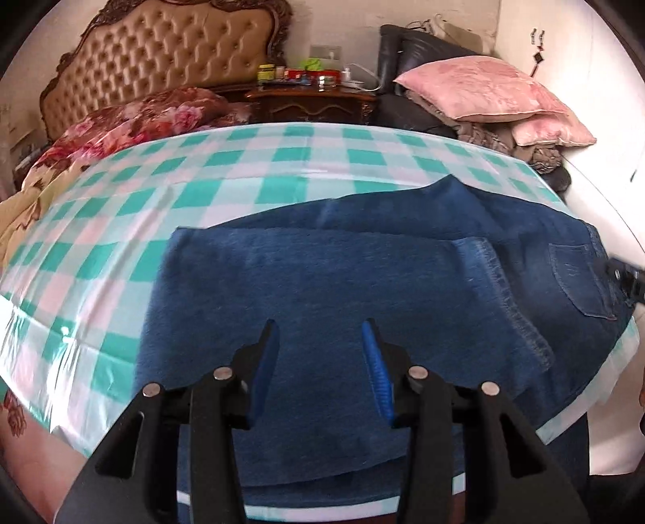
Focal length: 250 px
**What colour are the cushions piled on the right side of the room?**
The cushions are pink.

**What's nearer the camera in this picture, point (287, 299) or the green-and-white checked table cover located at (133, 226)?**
Point (287, 299).

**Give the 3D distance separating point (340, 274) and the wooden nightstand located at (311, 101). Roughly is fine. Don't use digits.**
Thirty-nine inches.

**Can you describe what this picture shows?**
Two black grippers reach over a folded pair of blue jeans on a table with a green-and-white checked cover, with a tufted headboard, a wooden nightstand and pink cushions behind.

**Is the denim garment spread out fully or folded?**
The denim garment is folded.

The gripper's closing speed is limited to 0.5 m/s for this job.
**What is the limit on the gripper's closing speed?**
0.5 m/s

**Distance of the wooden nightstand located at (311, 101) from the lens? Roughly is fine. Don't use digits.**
Thirty-five inches.

